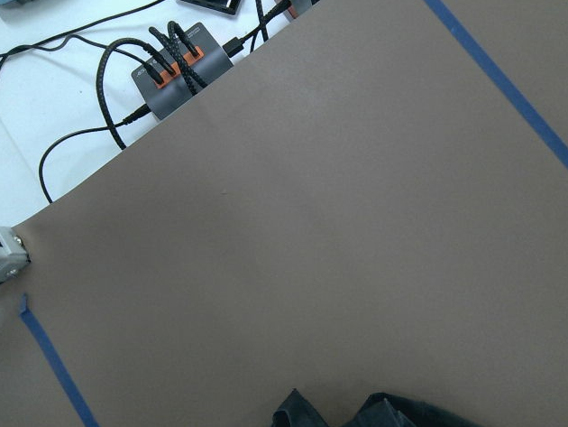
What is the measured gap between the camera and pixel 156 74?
395 millimetres

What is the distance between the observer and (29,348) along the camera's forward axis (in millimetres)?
325

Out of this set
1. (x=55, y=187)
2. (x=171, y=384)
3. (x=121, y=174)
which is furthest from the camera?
(x=55, y=187)

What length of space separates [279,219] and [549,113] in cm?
21.0

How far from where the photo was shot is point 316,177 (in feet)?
1.030

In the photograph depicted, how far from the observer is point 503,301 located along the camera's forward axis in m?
0.288

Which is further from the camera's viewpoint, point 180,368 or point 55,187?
point 55,187

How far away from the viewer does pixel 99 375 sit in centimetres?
31.6

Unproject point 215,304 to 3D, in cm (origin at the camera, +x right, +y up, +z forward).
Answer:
(-5.1, -6.8, 31.2)

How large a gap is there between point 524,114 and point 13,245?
0.394 metres

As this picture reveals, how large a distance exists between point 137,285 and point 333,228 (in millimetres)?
156

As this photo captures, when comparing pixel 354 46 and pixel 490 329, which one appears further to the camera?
pixel 354 46

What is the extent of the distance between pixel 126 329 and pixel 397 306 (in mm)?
202

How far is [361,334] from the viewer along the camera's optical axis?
297 mm

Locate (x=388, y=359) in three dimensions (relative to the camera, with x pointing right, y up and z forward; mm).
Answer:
(73, -103, 293)

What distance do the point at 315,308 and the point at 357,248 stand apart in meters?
0.053

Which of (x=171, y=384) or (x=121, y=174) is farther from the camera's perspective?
(x=121, y=174)

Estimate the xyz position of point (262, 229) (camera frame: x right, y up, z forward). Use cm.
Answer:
(-1.6, -1.2, 31.4)

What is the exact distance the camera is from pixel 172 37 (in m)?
0.385

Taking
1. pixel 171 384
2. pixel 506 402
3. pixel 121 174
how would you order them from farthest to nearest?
pixel 121 174, pixel 171 384, pixel 506 402

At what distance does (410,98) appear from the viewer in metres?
0.312

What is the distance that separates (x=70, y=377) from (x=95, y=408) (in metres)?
0.030

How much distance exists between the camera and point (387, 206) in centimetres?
30.5
